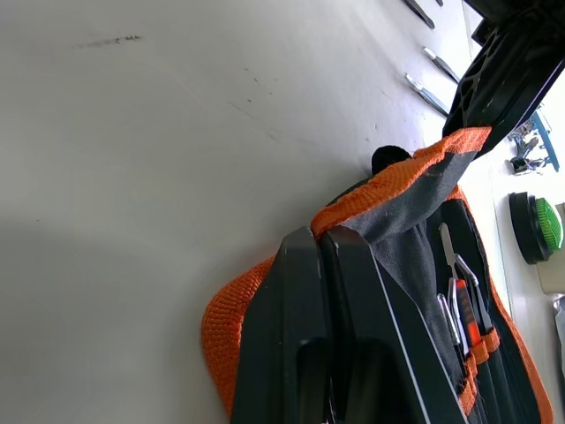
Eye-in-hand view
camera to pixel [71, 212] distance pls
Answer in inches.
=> 2.6
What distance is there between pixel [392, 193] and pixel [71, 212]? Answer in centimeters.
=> 8.8
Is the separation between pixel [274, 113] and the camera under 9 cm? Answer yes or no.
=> no
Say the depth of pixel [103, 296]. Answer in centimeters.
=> 6.7
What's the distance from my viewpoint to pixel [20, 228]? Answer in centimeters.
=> 6.1
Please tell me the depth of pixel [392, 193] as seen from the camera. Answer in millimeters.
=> 111
